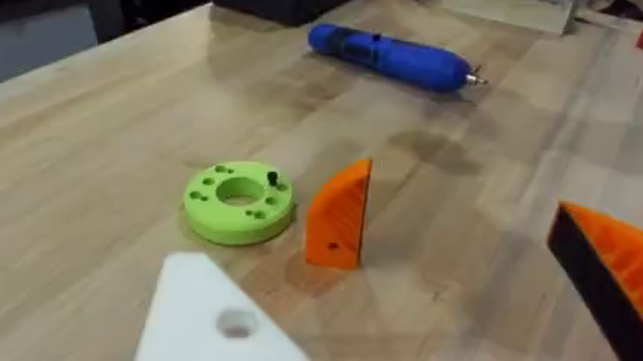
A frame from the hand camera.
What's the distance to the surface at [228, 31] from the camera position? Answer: 0.753 m
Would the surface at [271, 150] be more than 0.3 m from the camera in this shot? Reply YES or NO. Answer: YES
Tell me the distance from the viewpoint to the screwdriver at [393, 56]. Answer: 0.632 m
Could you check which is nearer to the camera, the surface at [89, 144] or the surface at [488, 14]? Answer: the surface at [89, 144]
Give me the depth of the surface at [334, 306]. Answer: 0.370 m
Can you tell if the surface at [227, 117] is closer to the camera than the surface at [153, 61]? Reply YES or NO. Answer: YES
